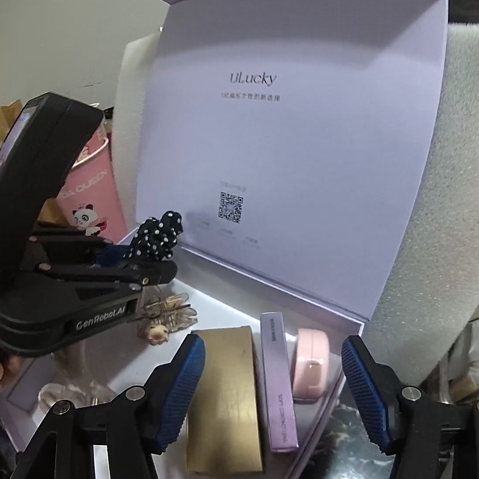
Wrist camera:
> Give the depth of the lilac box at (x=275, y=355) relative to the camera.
15.7 cm.
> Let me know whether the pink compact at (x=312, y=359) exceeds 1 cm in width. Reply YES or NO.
YES.
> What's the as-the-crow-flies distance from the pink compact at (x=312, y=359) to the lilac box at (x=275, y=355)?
2.3 cm.
